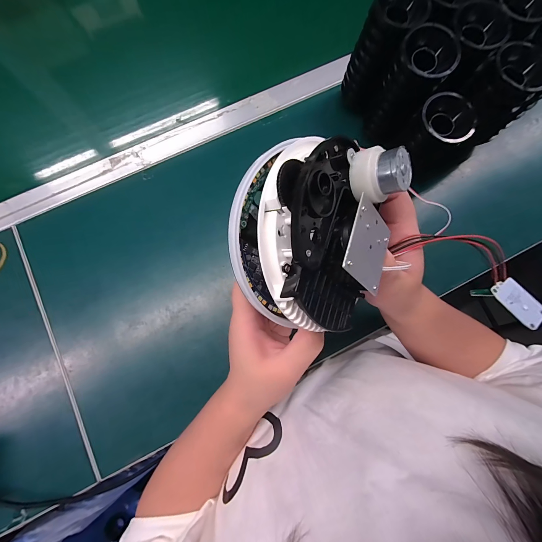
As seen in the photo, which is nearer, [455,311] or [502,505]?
[502,505]

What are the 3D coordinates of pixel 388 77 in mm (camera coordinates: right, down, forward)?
(131, -216, 286)

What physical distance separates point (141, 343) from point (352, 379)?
0.26 m

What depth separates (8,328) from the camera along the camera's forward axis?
0.33m

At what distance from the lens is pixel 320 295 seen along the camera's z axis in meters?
0.15

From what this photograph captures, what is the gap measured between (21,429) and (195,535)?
257 millimetres

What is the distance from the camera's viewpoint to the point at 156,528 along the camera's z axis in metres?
0.23

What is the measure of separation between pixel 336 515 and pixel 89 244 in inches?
15.99

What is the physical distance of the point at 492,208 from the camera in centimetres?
37.8

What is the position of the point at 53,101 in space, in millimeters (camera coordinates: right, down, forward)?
(-606, -473, 715)

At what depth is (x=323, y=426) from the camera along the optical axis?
22.8 centimetres

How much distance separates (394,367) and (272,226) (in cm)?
20.6

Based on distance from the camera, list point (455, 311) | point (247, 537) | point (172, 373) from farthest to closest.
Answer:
point (172, 373) → point (455, 311) → point (247, 537)

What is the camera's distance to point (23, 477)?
29.7 centimetres

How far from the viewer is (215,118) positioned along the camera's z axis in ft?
1.27

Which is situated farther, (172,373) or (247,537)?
(172,373)

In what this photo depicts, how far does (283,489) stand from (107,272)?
326mm

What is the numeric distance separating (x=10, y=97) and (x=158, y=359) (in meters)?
0.83

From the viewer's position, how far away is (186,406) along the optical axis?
1.045 feet

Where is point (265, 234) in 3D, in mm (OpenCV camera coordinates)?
(-3, -19, 137)

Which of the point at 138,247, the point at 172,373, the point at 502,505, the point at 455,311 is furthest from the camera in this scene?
the point at 138,247

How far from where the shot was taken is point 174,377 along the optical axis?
1.063 ft
